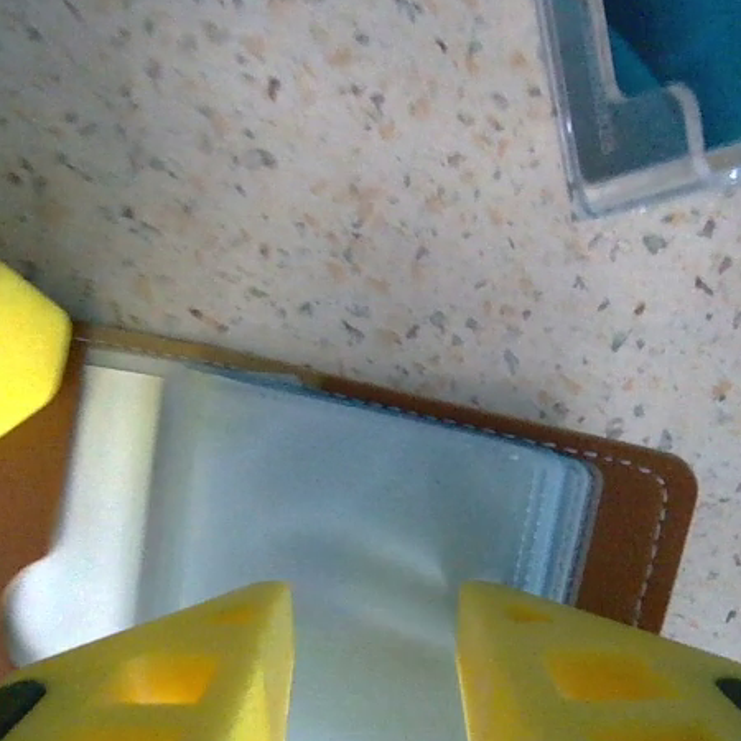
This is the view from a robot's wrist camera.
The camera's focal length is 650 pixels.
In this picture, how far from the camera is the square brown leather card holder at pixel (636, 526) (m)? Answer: 0.12 meters
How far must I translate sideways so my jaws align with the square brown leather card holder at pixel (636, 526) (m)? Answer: Right: 0.05 meters
